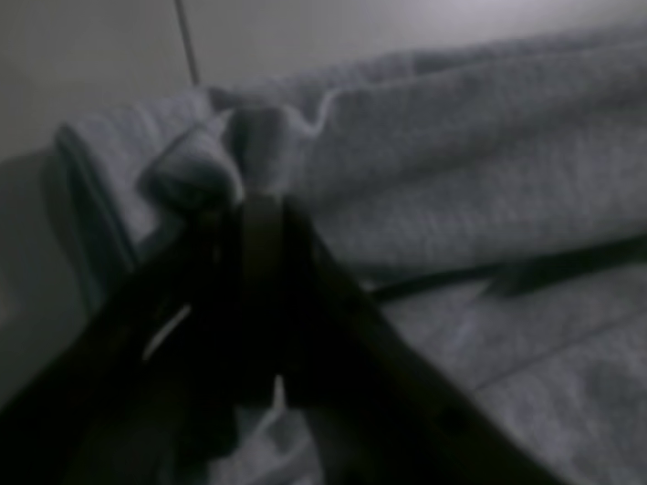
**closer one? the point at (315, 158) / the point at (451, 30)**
point at (315, 158)

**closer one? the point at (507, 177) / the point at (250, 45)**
point at (250, 45)

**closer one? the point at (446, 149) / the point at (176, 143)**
point at (176, 143)

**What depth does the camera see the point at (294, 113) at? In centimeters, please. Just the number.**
11.7

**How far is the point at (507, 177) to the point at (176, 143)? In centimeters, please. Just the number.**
9.1

